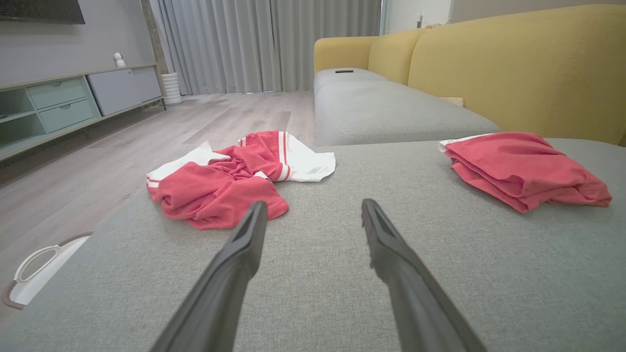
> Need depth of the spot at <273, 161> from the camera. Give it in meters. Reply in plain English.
The estimated depth of the spot at <273, 161> from the camera is 0.408 m.
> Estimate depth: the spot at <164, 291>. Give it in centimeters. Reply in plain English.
Measured from the camera, the spot at <164, 291> is 22.3 cm away.
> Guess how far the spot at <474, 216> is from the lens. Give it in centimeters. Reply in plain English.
In this image, the depth of the spot at <474, 216> is roughly 28.3 cm.
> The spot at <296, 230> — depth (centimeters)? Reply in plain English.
Relative to the camera, the spot at <296, 230> sits at a depth of 27.9 cm.
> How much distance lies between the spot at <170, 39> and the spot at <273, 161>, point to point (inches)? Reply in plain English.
As the crow flies, the spot at <170, 39> to the spot at <273, 161> is 165.5 in.
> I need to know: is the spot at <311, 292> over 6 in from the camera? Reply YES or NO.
YES
